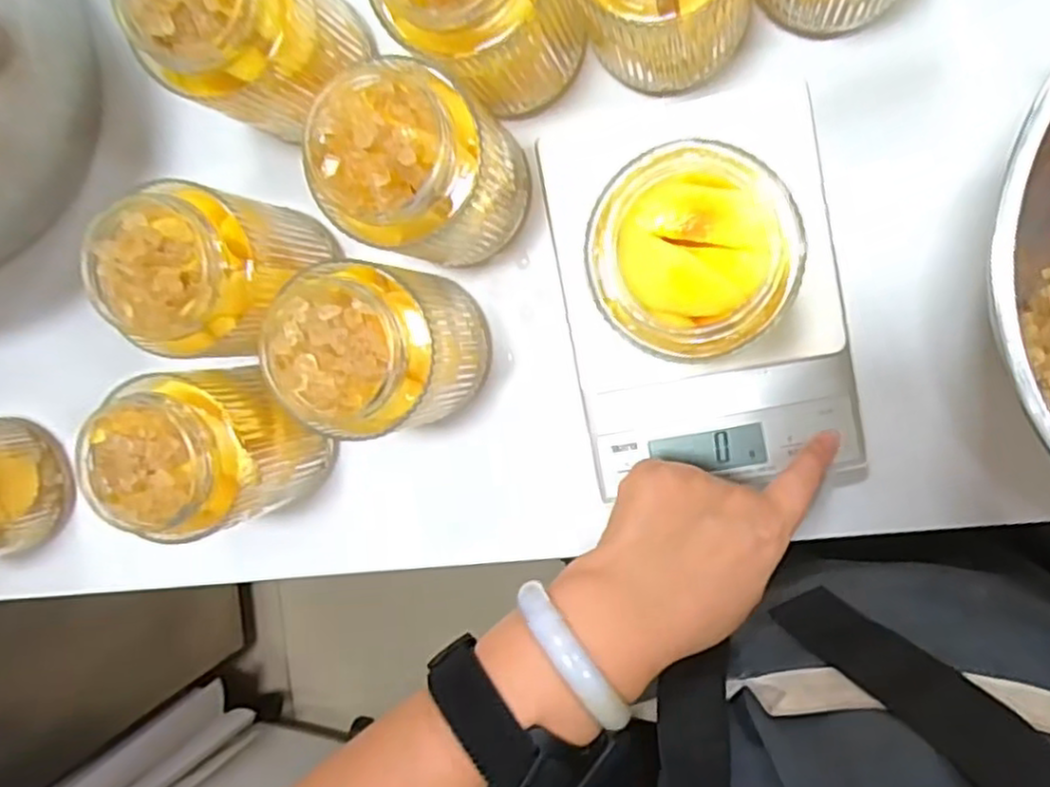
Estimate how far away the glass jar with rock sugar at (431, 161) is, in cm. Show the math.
Endpoints: (303, 161), (528, 163)
Actual span ≈ 11.4 cm
Apparent span = √((528 − 303)² + (163 − 161)²) = 225 px
Focal length ≈ 720 px
Distance from the camera = focal length × actual span / apparent span = 720 × 11.4 / 225 = 36.5 cm
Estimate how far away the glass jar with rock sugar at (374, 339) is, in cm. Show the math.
Endpoints: (259, 350), (492, 350)
Actual span ≈ 12.2 cm
Apparent span = 492 − 259 = 233 px
Distance from the camera = focal length × actual span / apparent span = 720 × 12.2 / 233 = 37.7 cm
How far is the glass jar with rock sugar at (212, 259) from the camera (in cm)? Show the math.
Endpoints: (81, 256), (344, 256)
Actual span ≈ 13.9 cm
Apparent span = 344 − 81 = 263 px
Distance from the camera = focal length × actual span / apparent span = 720 × 13.9 / 263 = 38.1 cm
